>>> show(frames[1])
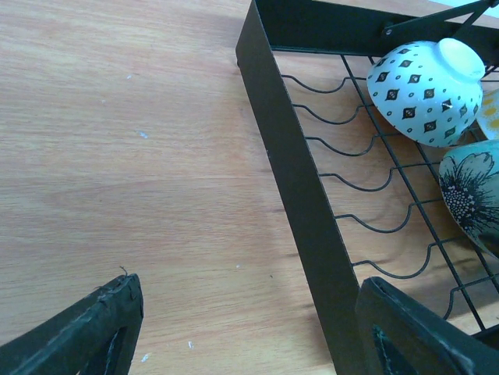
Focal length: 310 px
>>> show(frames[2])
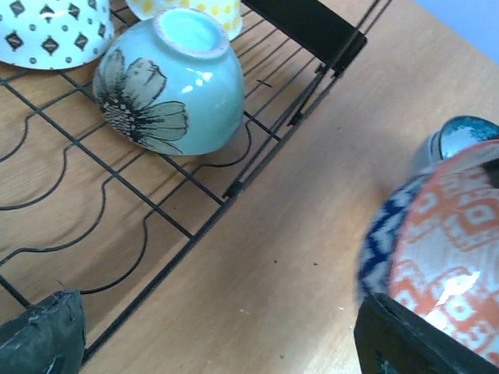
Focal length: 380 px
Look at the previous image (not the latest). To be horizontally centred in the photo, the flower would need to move left.
